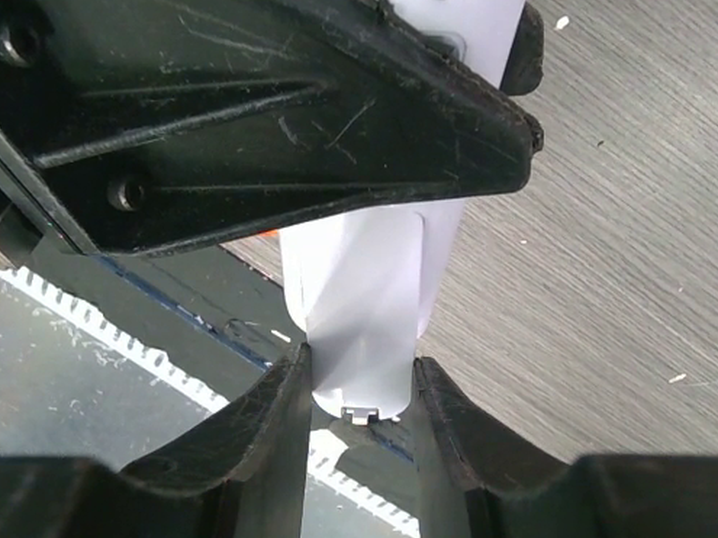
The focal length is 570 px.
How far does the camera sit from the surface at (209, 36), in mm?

It's 83mm away.

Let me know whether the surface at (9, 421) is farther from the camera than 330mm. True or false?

True

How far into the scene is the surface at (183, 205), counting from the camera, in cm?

Depth: 10.8cm.

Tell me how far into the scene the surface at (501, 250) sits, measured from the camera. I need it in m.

0.277m from the camera.

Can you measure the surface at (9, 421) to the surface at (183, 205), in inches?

I get 18.3in.

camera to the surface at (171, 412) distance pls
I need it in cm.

The surface at (171, 412) sits about 40.8cm away.

